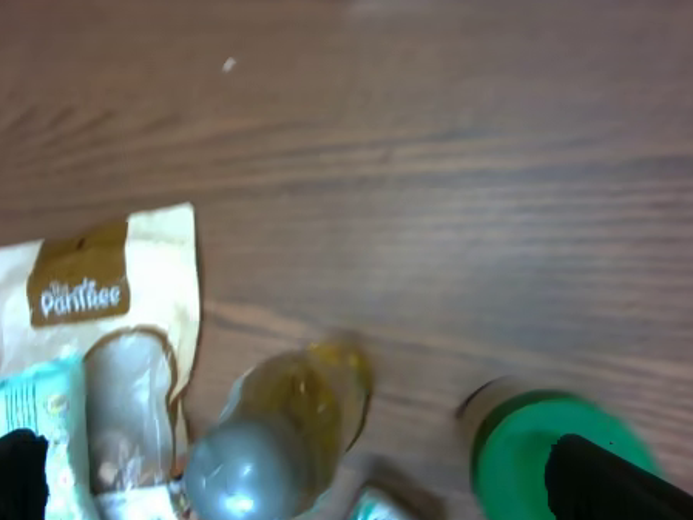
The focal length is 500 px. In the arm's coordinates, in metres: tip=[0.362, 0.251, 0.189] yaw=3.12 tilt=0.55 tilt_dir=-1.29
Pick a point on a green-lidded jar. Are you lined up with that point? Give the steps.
Green-lidded jar: at (517, 415)
Spot straight below the gripper: (372, 369)
Gap right in the picture ≈ 0.061 m
Gap up in the picture ≈ -0.009 m
Picture right, in the arm's axes = (cos(yaw), sin(yaw)) = (cos(3.12), sin(3.12)) = (-1.000, 0.022)
Picture up, in the arm's axes = (-sin(yaw), cos(yaw)) = (-0.022, -1.000)
Move = gap right × picture right + gap up × picture up = 0.061 × (-1.000, 0.022) + (-0.009) × (-0.022, -1.000) = (-0.061, 0.010) m
New position = tip + move = (0.362, 0.251) + (-0.061, 0.010) = (0.301, 0.261) m
Distance to move = √((-0.061)² + 0.010²) = 0.062 m
Lined up (within 0.02 m)? 0.062 ≥ 0.02, so no
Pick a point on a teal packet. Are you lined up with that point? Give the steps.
Teal packet: at (33, 400)
Spot straight below the gripper: (372, 369)
Gap right in the picture ≈ -0.177 m
Gap up in the picture ≈ -0.017 m
Picture right, in the arm's axes = (cos(yaw), sin(yaw)) = (cos(3.12), sin(3.12)) = (-1.000, 0.022)
Picture up, in the arm's axes = (-sin(yaw), cos(yaw)) = (-0.022, -1.000)
Move = gap right × picture right + gap up × picture up = -0.177 × (-1.000, 0.022) + (-0.017) × (-0.022, -1.000) = (0.177, 0.013) m
New position = tip + move = (0.362, 0.251) + (0.177, 0.013) = (0.539, 0.264) m
Distance to move = √(0.177² + 0.013²) = 0.177 m
Lined up (within 0.02 m)? 0.177 ≥ 0.02, so no
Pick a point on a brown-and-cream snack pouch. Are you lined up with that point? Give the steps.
Brown-and-cream snack pouch: at (91, 292)
Spot straight below the gripper: (372, 369)
Gap right in the picture ≈ -0.172 m
Gap up in the picture ≈ 0.043 m
Picture right, in the arm's axes = (cos(yaw), sin(yaw)) = (cos(3.12), sin(3.12)) = (-1.000, 0.022)
Picture up, in the arm's axes = (-sin(yaw), cos(yaw)) = (-0.022, -1.000)
Move = gap right × picture right + gap up × picture up = -0.172 × (-1.000, 0.022) + 0.043 × (-0.022, -1.000) = (0.171, -0.047) m
New position = tip + move = (0.362, 0.251) + (0.171, -0.047) = (0.533, 0.204) m
Distance to move = √(0.171² + (-0.047)²) = 0.177 m
Lined up (within 0.02 m)? 0.177 ≥ 0.02, so no
